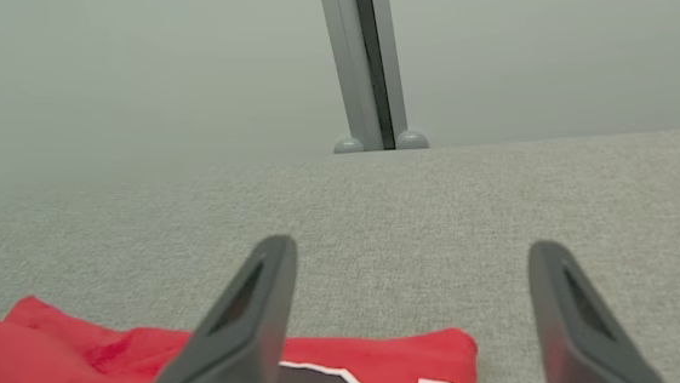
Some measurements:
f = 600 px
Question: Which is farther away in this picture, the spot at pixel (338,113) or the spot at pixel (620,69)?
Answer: the spot at pixel (338,113)

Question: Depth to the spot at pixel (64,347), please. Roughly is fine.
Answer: approx. 220 mm

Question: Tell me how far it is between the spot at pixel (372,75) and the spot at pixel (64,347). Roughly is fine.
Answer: approx. 554 mm

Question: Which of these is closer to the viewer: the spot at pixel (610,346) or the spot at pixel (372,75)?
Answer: the spot at pixel (610,346)

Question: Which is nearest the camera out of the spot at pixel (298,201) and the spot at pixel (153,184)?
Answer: the spot at pixel (298,201)

